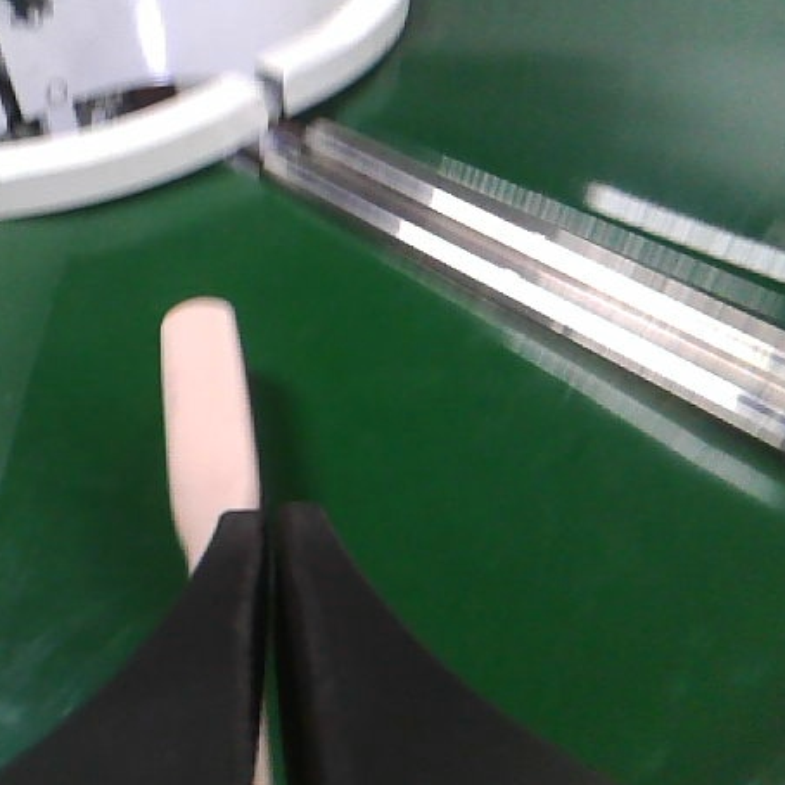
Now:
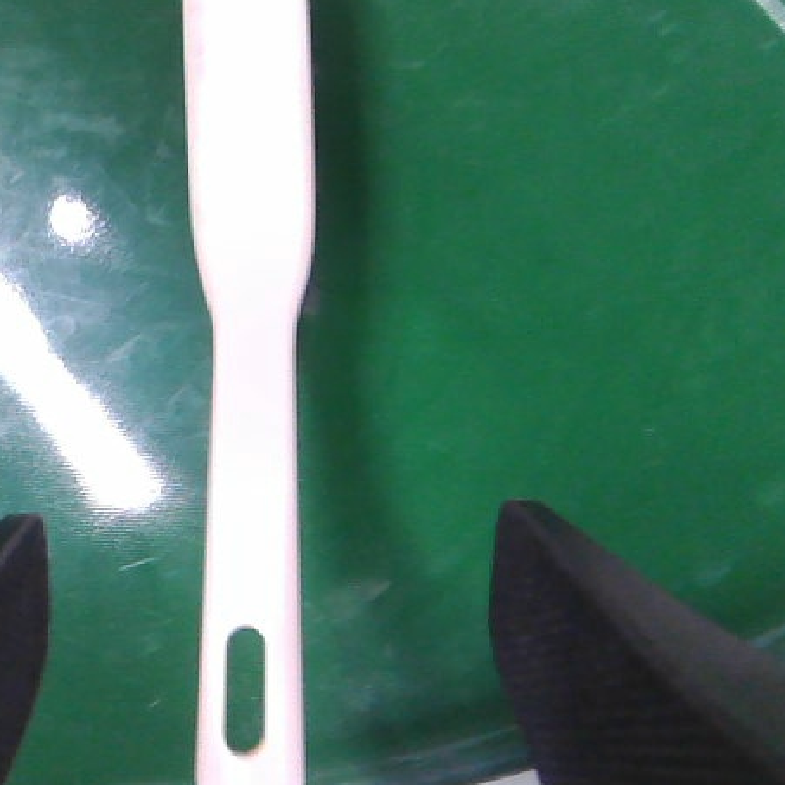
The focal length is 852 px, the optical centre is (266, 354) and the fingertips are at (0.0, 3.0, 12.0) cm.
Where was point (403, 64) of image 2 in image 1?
[322, 423]
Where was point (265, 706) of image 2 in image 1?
out of view
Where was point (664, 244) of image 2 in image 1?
[534, 512]
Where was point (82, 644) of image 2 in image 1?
out of view
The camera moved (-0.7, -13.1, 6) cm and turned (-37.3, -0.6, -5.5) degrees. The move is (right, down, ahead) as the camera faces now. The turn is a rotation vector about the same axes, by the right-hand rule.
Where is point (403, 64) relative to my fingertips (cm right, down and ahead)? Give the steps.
Match in image 1: (322, 423)
Lens distortion: small
With the camera's turn undone = (322, 423) rotated by (37.3, 0.6, 5.5) degrees = (365, -184)
Parallax in y = -184 - 64 = -248 px
Pixels from centre = -184 - 354 = -538 px
Depth = (focal length * move down - pixels from centre * move ahead) / parallax = (852 * (-13.1) - (-538) * 6) / (-248) = (-11161.2 - (-3228)) / (-248) = -7933.2 / (-248) = 32.0 cm
Right of the camera = (x - centre x) * depth / focal length = (403 - 266) * 32.0 / 852 = 5.1 cm
Down from the camera = (y - centre y) * depth / focal length = (64 - 354) * 32.0 / 852 = -10.9 cm
From the fingertips = (right, down, depth) - fingertips = (5.1, -10.9, 32.0) - (0.0, 3.0, 12.0) = (5.1, -13.9, 20.0) cm
If I closed now, would that point be between the fingertips? no
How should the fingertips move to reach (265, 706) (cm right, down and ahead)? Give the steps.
Match in image 1: out of view, so can't triangulate
Depth by eye: about 20.6 cm
Right of the camera = (x - centre x) * depth / focal length = (265 - 266) * 20.6 / 852 = 0.0 cm
Down from the camera = (y - centre y) * depth / focal length = (706 - 354) * 20.6 / 852 = 8.5 cm
From the fingertips = (right, down, depth) - fingertips = (0.0, 8.5, 20.6) - (0.0, 3.0, 12.0) = (0.0, 5.5, 8.6) cm
If I closed now, would that point be between the fingertips? no
